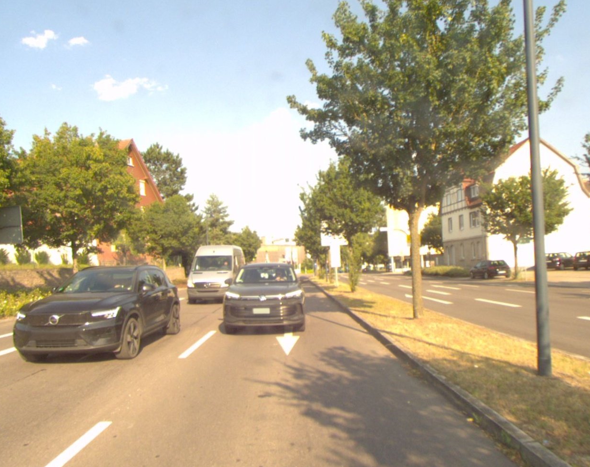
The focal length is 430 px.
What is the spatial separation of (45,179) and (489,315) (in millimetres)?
19264

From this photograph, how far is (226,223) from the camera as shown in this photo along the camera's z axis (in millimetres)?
59120

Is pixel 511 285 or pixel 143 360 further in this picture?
pixel 511 285

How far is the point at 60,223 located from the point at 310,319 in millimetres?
13958

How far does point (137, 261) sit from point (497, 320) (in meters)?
38.9

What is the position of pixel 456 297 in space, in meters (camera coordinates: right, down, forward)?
(7.00, 2.81, 18.83)

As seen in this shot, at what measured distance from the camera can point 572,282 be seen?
25.2 metres

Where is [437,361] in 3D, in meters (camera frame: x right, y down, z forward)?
(2.12, 1.92, 6.39)

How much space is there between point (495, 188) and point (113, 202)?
80.6 feet

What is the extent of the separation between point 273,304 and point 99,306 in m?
3.32

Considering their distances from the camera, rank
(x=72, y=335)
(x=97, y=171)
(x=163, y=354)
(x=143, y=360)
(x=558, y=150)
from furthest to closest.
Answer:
(x=558, y=150)
(x=97, y=171)
(x=163, y=354)
(x=143, y=360)
(x=72, y=335)

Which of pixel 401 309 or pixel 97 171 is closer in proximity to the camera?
pixel 401 309

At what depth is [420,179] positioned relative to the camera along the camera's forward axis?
8.96 meters

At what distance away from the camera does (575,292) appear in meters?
19.7

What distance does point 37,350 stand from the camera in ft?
20.9

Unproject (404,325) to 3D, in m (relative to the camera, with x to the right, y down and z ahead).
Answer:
(2.47, 2.09, 9.74)

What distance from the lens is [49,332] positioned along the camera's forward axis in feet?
20.8

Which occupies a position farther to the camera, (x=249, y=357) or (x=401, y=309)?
(x=401, y=309)

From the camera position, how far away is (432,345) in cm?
759

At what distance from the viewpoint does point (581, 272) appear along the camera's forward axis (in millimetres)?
31906

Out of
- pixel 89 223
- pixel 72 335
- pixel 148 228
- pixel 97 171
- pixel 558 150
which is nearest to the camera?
pixel 72 335

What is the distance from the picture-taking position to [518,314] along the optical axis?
1236 centimetres

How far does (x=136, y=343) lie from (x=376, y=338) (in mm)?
4631
